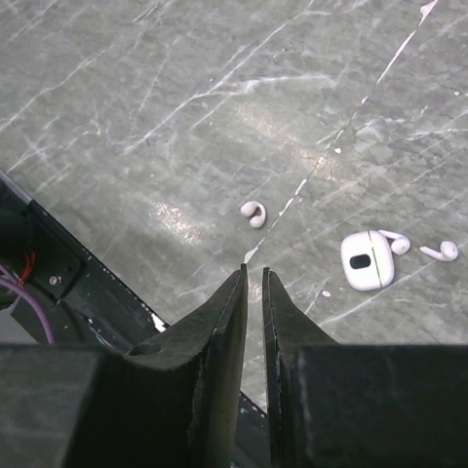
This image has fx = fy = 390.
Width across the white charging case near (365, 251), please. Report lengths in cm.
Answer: My estimate is 4.4 centimetres.
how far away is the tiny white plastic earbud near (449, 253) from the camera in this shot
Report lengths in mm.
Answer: It's about 342 millimetres away.
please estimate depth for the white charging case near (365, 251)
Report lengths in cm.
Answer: 34.8 centimetres from the camera.
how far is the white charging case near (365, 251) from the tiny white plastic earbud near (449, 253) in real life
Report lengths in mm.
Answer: Around 75 millimetres.
